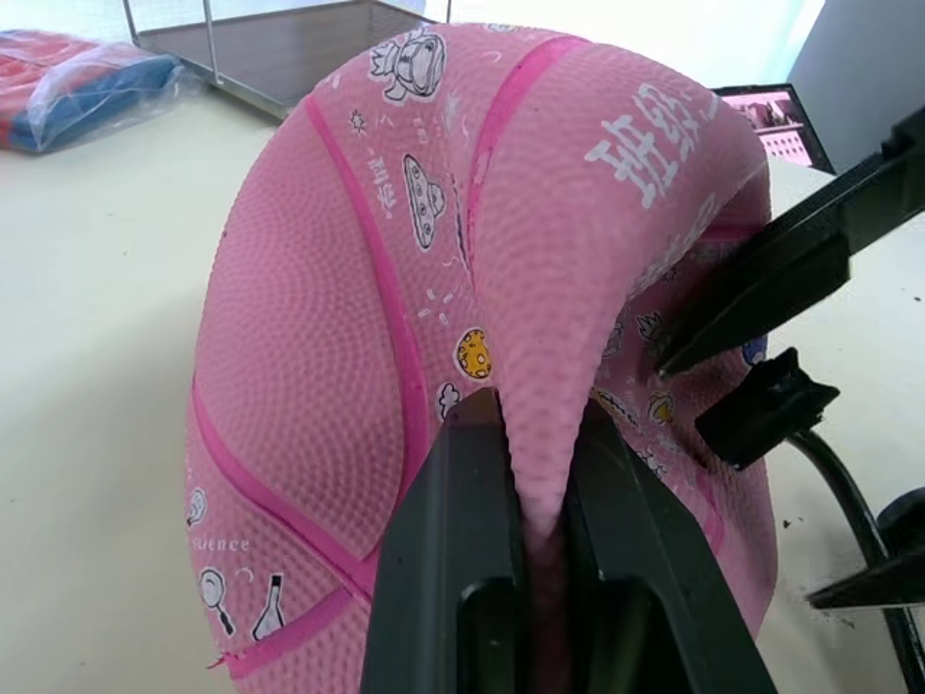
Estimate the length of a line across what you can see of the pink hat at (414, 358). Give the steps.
Real size ≈ 14.0 cm
Opposite edges: (195, 363), (763, 352)
Size in the image = sqrt((763 - 195)^2 + (363 - 352)^2) = 568 px
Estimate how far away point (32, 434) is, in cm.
20.1
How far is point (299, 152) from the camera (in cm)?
12.9
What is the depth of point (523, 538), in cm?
6.3
